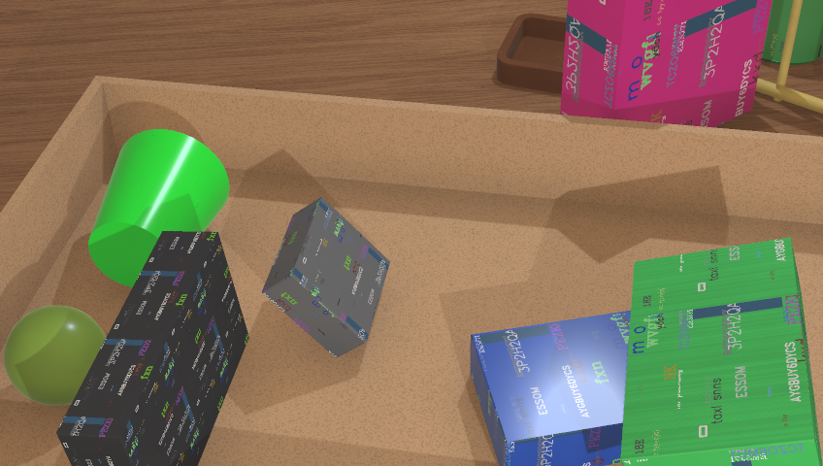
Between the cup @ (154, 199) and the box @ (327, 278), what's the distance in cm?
13.5cm
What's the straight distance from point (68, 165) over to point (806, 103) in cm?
59.8cm
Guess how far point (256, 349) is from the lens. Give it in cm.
81.7cm
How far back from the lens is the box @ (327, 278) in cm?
79.2cm
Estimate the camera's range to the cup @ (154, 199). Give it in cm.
82.6cm
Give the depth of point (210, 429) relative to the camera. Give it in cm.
75.5cm
